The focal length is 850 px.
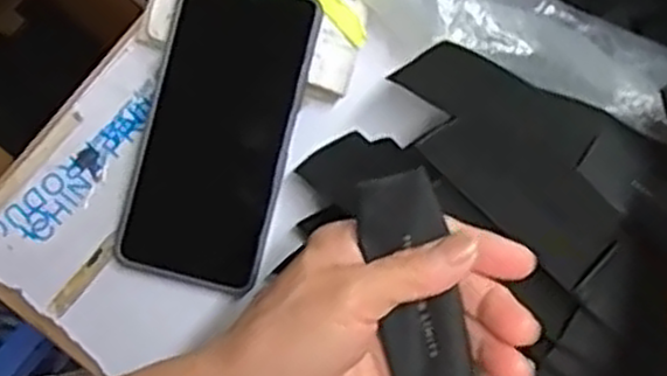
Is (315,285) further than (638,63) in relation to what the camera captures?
No

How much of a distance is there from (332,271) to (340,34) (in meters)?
0.185

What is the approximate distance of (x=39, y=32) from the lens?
118.9 centimetres

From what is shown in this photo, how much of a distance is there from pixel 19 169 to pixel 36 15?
0.782 meters

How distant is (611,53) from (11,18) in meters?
0.935

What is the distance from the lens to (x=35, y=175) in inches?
18.55

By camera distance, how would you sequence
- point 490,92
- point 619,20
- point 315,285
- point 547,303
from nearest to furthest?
point 315,285 → point 547,303 → point 490,92 → point 619,20

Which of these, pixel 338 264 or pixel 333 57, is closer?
pixel 338 264

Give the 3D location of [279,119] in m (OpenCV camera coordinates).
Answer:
(-0.030, -0.038, 0.469)

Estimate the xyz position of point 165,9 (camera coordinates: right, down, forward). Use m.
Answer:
(-0.094, -0.099, 0.471)

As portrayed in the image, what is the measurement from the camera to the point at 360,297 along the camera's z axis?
32.0cm

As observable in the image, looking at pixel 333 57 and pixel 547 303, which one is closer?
pixel 547 303

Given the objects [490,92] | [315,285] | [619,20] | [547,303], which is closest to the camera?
[315,285]

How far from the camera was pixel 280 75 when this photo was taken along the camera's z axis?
1.527ft

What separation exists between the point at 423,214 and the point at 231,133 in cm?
15.9

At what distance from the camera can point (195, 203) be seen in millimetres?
470

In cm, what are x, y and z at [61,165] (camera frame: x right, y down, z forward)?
(-15.2, -1.3, 47.3)

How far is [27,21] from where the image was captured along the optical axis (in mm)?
1180

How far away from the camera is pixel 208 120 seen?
0.468m

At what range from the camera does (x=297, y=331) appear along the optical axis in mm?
316

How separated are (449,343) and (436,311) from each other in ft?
0.047

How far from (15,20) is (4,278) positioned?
80.2 cm

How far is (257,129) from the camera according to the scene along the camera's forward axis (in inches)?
18.56
